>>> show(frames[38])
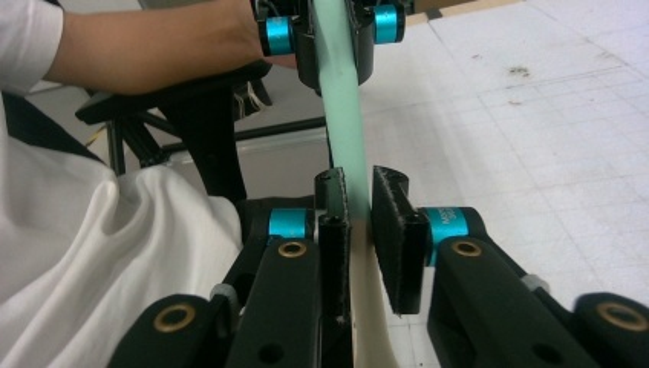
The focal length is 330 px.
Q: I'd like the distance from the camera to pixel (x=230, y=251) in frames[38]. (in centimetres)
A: 28.1 centimeters
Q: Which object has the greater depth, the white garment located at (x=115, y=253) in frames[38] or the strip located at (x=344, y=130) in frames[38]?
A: the white garment
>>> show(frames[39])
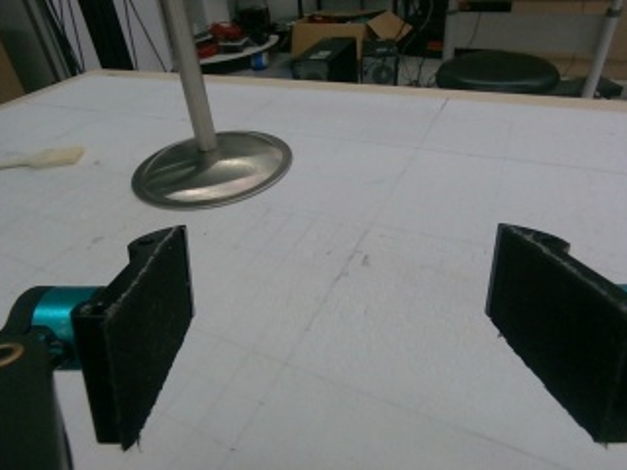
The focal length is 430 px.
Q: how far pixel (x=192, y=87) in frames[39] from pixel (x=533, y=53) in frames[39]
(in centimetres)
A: 187.1 centimeters
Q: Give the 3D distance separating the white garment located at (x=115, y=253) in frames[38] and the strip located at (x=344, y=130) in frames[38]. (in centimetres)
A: 23.4 centimeters
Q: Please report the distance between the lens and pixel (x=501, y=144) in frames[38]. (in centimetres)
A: 24.7 centimeters
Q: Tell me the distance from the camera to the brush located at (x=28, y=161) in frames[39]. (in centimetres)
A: 43.8 centimeters
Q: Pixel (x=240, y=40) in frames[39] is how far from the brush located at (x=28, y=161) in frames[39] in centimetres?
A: 295.6 centimeters
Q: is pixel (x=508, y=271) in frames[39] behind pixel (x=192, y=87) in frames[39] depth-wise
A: no
